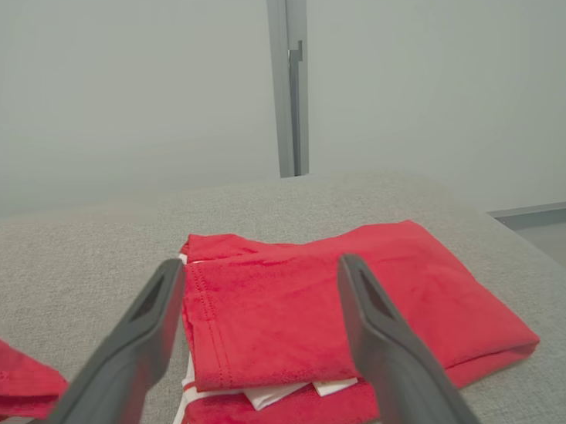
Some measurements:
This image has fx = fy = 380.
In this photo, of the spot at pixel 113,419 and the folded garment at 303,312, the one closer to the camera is the spot at pixel 113,419.
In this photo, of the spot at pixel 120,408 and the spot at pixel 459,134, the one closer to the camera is the spot at pixel 120,408.
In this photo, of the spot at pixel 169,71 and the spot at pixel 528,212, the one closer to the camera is the spot at pixel 169,71.
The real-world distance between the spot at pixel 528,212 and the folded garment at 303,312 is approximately 39.6 inches.
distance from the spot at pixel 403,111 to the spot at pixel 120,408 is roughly 33.4 inches
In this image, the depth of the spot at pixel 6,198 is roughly 29.6 inches.
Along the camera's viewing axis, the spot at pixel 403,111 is 32.5 inches out.
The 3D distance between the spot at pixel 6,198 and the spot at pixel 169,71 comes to 17.1 inches.
